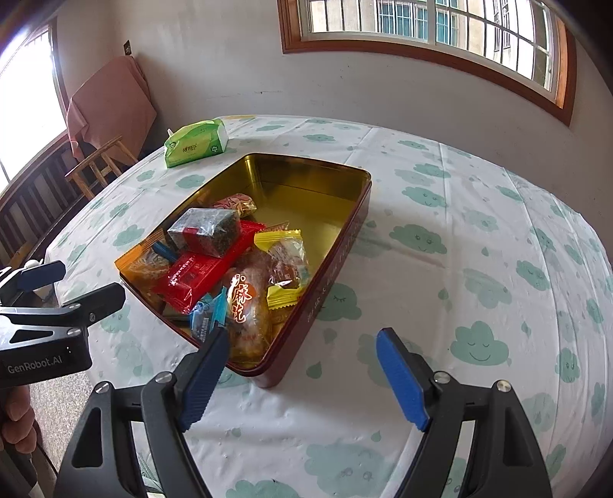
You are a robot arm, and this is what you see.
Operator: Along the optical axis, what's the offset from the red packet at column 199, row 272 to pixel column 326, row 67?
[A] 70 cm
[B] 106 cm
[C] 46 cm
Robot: A
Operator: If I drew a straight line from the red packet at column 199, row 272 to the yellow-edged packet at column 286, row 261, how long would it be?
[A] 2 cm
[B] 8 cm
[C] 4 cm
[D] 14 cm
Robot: B
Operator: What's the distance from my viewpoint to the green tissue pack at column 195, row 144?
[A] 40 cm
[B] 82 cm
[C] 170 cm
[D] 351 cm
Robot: A
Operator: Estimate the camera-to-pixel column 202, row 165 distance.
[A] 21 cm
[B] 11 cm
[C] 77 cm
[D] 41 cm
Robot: D
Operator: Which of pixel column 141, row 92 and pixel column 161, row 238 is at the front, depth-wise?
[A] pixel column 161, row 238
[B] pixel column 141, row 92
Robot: A
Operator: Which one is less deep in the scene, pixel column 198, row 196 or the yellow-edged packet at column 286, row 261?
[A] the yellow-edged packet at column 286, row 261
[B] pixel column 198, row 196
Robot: A
